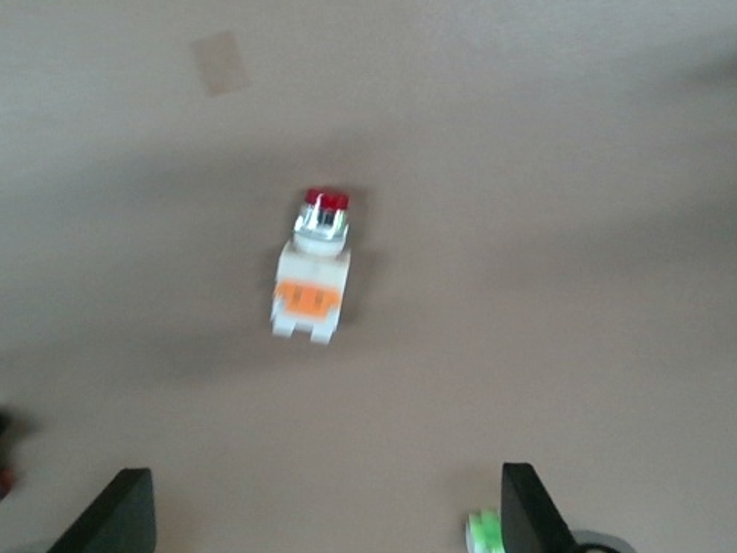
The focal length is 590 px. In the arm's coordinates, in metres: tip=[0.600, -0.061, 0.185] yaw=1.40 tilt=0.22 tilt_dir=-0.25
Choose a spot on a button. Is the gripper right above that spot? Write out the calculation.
Button: pixel (311, 291)
Going straight down, the gripper lands at: (355, 266)
Offset right in the image ~ -0.023 m
Offset up in the image ~ -0.004 m
Image right, in the arm's axes = (cos(yaw), sin(yaw)) = (cos(1.40), sin(1.40)) = (0.170, 0.985)
Image up, in the arm's axes = (-sin(yaw), cos(yaw)) = (-0.985, 0.170)
Move = offset right * image right + offset up * image up = -0.023 * (0.170, 0.985) + (-0.004) * (-0.985, 0.170) = (0.000, -0.023) m
New position = tip + move = (0.600, -0.061) + (0.000, -0.023) = (0.600, -0.084) m
Length of the move = sqrt(0.000**2 + (-0.023)**2) = 0.023 m
Lined up (within 0.02 m)? 0.023 >= 0.02, so no
